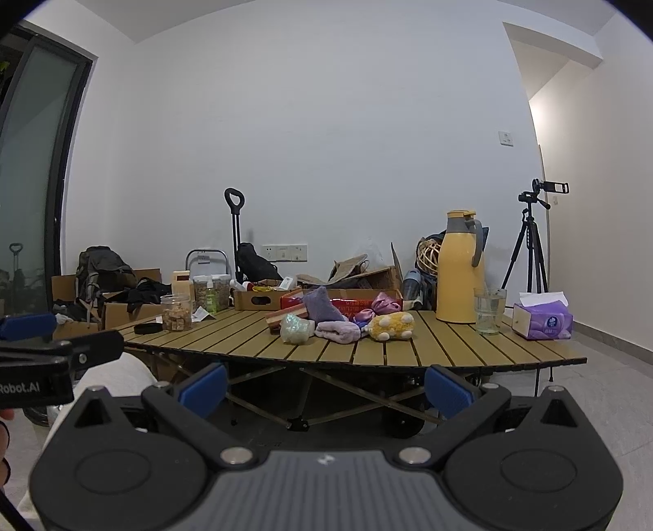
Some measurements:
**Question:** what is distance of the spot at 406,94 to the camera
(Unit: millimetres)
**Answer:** It's roughly 1430mm from the lens.

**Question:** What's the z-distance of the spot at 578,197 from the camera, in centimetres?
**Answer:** 196.6cm or so.

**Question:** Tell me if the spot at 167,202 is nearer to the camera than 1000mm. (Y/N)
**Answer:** N

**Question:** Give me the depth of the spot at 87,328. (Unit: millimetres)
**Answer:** Looks like 1206mm.

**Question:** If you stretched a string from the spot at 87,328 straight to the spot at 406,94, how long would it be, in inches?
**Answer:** ~85.2in

